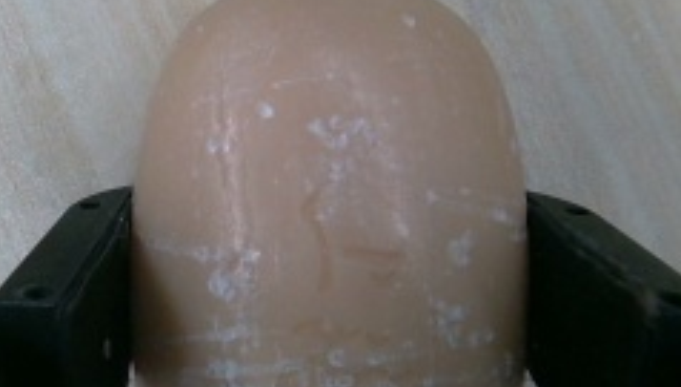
- i need the depth for the spot at pixel (x=565, y=35)
- The camera is 11.5 centimeters from the spot at pixel (x=565, y=35).
- Can you see whether the spot at pixel (x=650, y=70) or the spot at pixel (x=273, y=1) is farther from the camera?
- My answer is the spot at pixel (x=650, y=70).
- Camera-to-spot at pixel (x=141, y=47) range?
- Looks like 10.4 centimeters.
- So how far away from us is the spot at pixel (x=373, y=4) in this picture?
- Looks like 7.9 centimeters.
- Out of the spot at pixel (x=505, y=24) and the spot at pixel (x=276, y=153), which is closer in?
- The spot at pixel (x=276, y=153).
- Distance from the spot at pixel (x=276, y=153) to the spot at pixel (x=141, y=47)?
- Estimated: 4.7 centimeters.
- Measure the straight-line distance from the spot at pixel (x=565, y=35) to the spot at pixel (x=650, y=70).
- That's roughly 1.7 centimeters.
